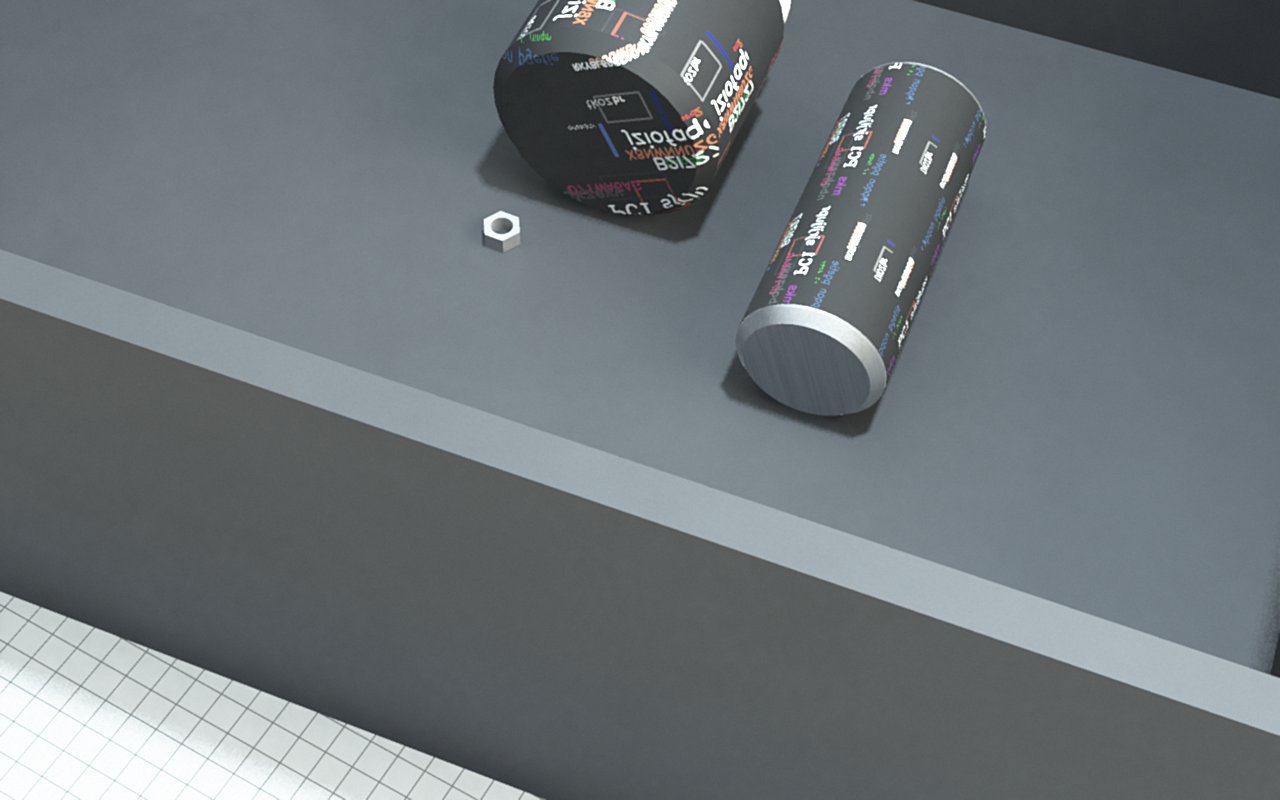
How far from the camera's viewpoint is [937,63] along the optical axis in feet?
2.45

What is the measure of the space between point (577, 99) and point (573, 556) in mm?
254

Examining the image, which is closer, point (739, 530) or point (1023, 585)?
point (739, 530)

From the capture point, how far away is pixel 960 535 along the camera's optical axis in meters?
0.61

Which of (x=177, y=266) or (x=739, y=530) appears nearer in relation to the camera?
(x=739, y=530)

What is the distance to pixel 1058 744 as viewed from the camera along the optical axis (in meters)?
0.42

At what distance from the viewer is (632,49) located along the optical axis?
0.62m

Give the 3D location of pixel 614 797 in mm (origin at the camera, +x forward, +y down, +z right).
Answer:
(533, 115, -7)

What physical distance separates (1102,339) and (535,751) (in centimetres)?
26.6

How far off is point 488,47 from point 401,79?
0.04 m

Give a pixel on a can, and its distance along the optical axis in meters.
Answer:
(862, 241), 0.616 meters

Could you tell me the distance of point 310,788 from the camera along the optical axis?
55.5 cm

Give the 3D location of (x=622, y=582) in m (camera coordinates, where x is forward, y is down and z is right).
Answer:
(0.437, 0.043, -0.004)

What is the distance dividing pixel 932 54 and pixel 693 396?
0.20 meters

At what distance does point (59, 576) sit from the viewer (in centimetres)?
56.6

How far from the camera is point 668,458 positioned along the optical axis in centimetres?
62.6

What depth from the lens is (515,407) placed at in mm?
638

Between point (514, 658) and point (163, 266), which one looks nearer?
point (514, 658)
